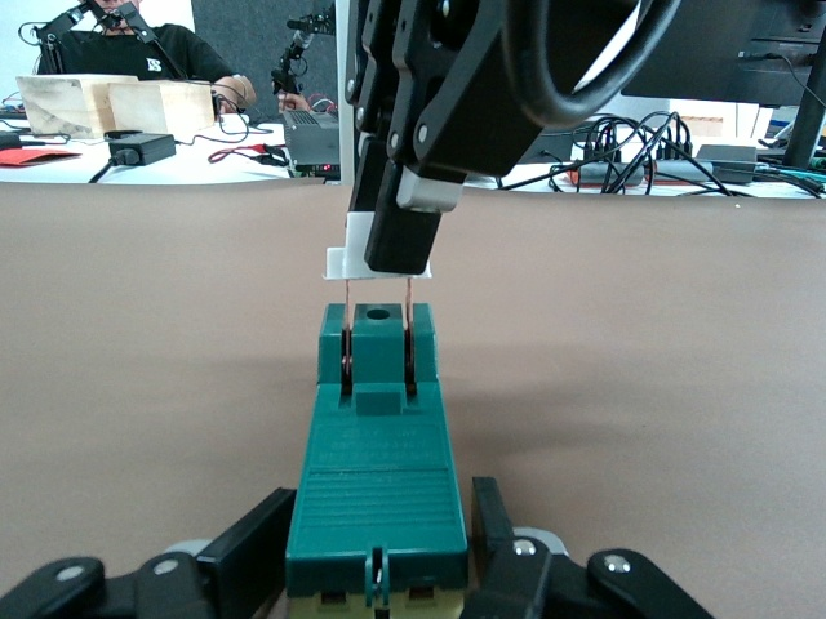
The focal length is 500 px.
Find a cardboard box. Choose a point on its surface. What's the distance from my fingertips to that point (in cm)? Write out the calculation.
Where the fingertips would meet: pixel (385, 504), depth ≈ 16.4 cm
Cardboard box: pixel (161, 106), depth ≈ 88.2 cm
Ahead = object depth − fingertip depth = 88.2 − 16.4 = 71.8 cm
Right of the fingertips ≈ -44.3 cm
Down from the fingertips ≈ -43.4 cm
Straight-line distance = √(ahead² + right² + down²) = √(71.8² + (-44.3)² + (-43.4)²) = 94.9 cm
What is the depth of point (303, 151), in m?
0.67
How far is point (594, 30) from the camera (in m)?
0.10
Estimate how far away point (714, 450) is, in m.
0.19
